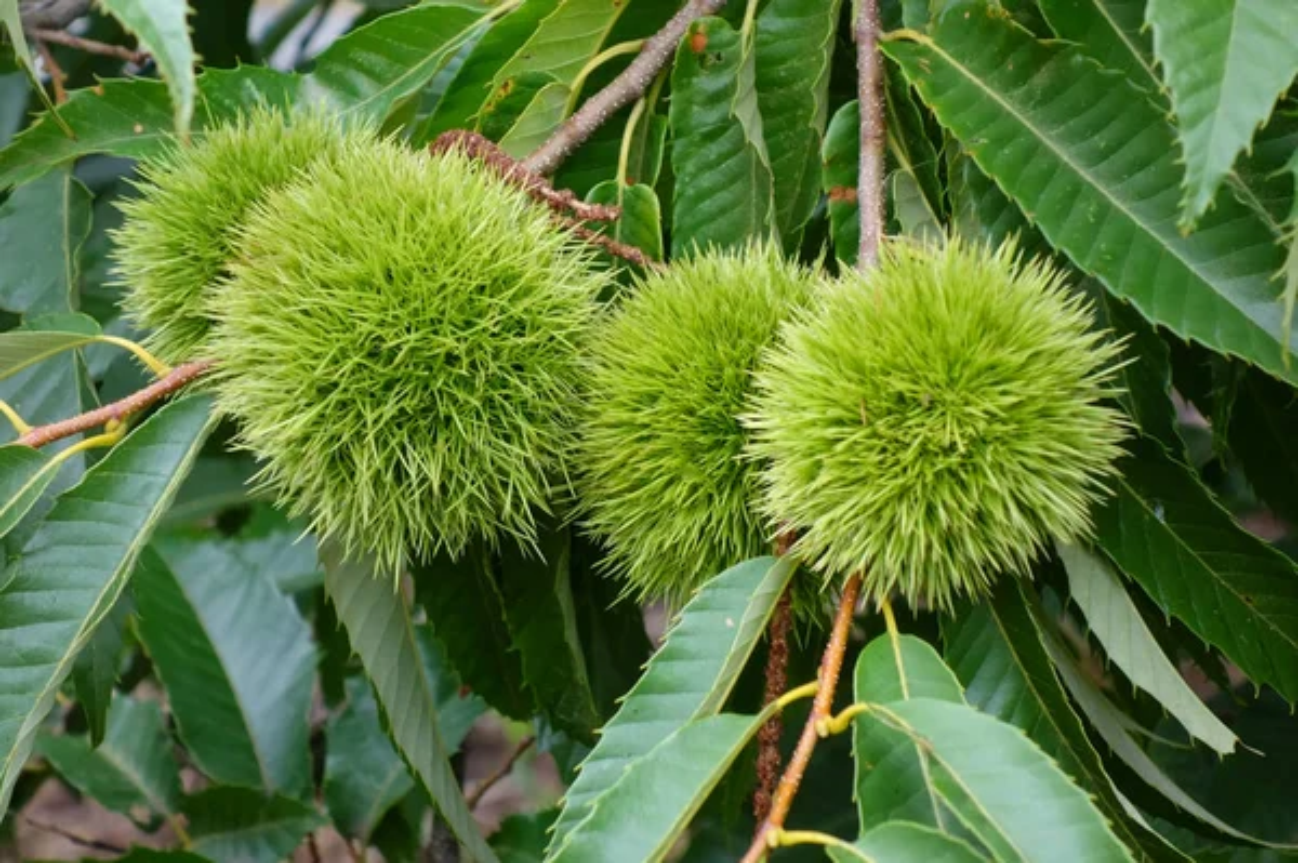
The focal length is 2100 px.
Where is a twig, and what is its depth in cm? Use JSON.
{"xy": [115, 407], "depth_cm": 37.4}
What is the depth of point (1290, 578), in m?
0.37
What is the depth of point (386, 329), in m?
0.35
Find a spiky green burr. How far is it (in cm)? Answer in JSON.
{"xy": [937, 422], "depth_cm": 32.9}
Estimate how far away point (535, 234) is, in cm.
36.6
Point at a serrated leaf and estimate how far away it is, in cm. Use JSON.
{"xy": [682, 675], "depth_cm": 33.7}
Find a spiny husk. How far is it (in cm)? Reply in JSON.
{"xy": [405, 349], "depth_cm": 34.6}
